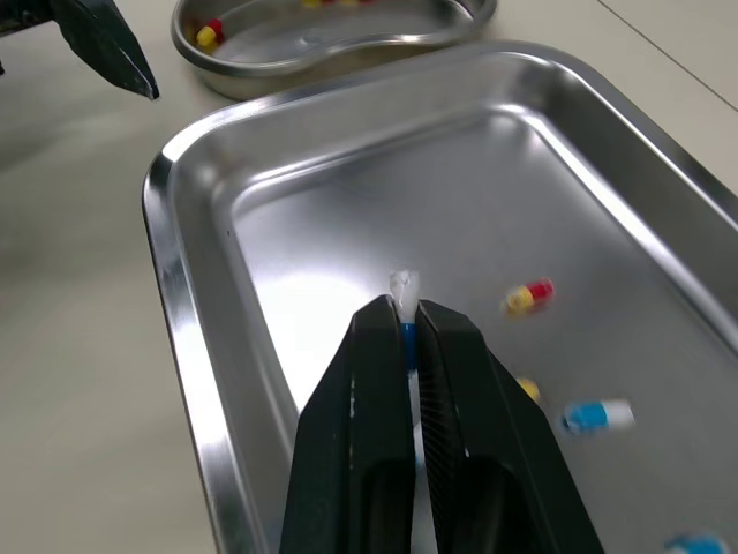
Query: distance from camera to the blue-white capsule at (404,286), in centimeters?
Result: Maybe 10.2 centimeters.
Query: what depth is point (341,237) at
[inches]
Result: 7.7 inches, roughly.
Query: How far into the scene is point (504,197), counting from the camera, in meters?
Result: 0.209 meters from the camera.
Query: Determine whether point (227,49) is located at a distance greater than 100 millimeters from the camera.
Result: yes
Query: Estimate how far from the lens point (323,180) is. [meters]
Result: The camera is 0.212 meters from point (323,180).
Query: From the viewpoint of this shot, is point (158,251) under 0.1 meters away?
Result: no
